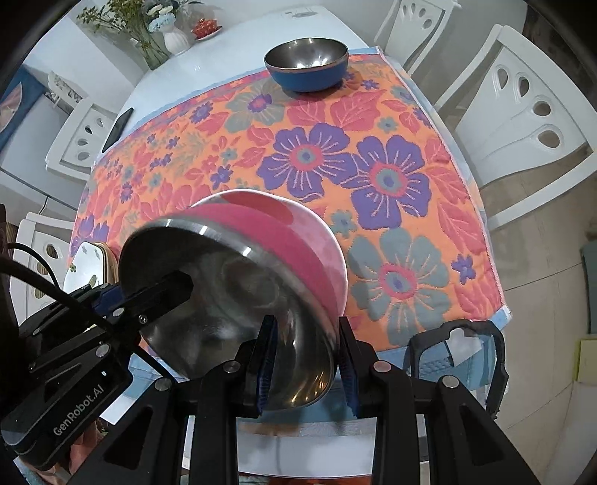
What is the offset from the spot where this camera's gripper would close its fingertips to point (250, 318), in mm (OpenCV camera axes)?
(-36, 1, 27)

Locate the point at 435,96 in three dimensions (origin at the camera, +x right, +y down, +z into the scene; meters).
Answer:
(0.413, -0.513, 0.467)

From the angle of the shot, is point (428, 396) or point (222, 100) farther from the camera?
point (222, 100)

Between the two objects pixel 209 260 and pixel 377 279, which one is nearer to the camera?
pixel 209 260

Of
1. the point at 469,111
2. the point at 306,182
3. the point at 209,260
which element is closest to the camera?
the point at 209,260

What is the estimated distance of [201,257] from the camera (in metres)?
0.14

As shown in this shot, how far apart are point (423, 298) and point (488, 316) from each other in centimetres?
7.9

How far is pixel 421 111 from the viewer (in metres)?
0.23

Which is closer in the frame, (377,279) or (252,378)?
(252,378)

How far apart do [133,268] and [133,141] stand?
0.47 metres

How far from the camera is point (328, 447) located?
0.588 ft

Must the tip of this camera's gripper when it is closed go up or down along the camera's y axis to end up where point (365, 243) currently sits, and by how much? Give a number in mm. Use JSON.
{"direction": "up", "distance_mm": 57}

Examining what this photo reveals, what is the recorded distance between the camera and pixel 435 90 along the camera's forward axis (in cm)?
46.1

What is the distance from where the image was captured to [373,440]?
0.562ft

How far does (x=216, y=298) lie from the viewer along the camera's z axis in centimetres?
15.0

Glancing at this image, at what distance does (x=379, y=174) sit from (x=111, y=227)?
1.413 ft

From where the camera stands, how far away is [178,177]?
0.934ft

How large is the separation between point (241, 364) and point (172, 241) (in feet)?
0.28

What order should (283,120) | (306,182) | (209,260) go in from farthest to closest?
(283,120), (306,182), (209,260)

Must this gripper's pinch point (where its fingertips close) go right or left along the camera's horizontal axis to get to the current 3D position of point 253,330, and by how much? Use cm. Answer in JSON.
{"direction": "left", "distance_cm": 3.4}

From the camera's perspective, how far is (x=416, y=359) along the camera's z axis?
0.16m

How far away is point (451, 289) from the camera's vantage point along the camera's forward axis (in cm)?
18.1

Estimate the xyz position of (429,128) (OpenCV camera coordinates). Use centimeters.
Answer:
(16.3, -17.2, 21.8)

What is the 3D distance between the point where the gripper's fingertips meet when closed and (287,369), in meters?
0.03

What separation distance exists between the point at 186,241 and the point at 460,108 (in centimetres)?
66.5

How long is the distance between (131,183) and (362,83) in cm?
42.4

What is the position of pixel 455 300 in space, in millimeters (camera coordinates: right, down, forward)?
(145, 33, 178)
